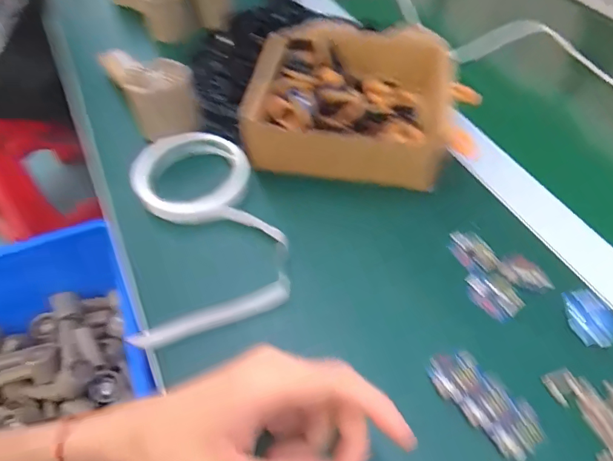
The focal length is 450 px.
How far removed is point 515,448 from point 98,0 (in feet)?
2.35

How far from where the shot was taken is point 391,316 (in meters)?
0.46

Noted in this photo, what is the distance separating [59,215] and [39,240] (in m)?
0.31

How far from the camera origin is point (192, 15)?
1.900 feet

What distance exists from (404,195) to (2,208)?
1036 millimetres

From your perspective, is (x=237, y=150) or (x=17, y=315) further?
(x=17, y=315)

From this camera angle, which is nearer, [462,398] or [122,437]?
[122,437]

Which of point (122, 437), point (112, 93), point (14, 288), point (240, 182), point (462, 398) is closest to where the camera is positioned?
point (122, 437)

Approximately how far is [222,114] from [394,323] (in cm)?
27.0

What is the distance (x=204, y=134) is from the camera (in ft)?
1.35

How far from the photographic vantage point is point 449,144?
14.36 inches

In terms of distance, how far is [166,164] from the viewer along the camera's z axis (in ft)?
1.39

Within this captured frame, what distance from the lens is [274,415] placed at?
0.22 m

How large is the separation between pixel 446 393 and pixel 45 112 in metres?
0.82

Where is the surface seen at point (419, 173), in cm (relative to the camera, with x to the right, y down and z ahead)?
(9.8, -5.0, 39.1)

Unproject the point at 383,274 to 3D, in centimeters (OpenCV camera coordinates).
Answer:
(7.6, 4.3, 44.2)

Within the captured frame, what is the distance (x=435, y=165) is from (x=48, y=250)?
0.76 metres

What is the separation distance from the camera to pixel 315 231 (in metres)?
0.42

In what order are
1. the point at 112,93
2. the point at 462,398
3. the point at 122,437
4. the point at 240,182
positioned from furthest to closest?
the point at 112,93 → the point at 240,182 → the point at 462,398 → the point at 122,437

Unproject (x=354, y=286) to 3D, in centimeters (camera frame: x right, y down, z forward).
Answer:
(4.8, 5.5, 44.9)

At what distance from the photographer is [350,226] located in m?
0.42

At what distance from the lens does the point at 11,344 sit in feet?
2.92
